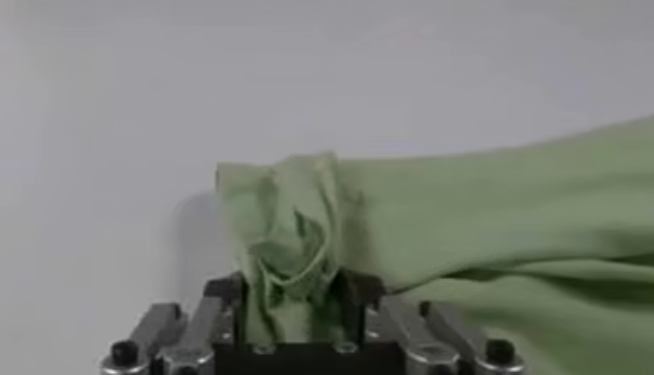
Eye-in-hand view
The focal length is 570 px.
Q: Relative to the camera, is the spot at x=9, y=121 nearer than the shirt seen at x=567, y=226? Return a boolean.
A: False
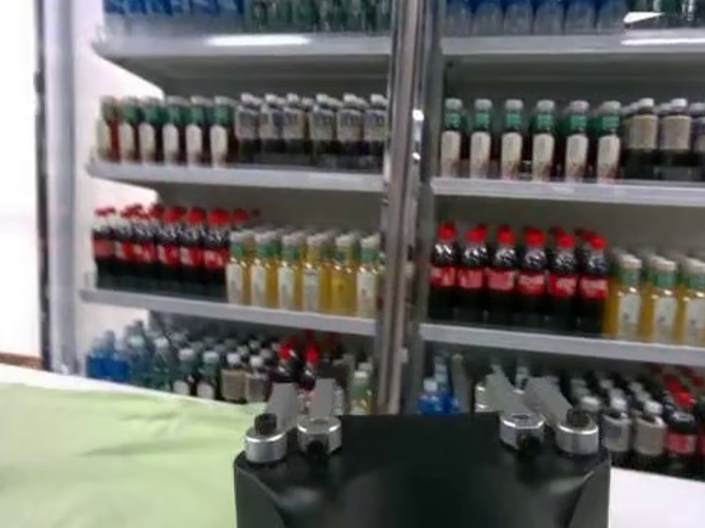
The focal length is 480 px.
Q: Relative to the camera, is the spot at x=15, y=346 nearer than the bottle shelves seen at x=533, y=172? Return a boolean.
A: False
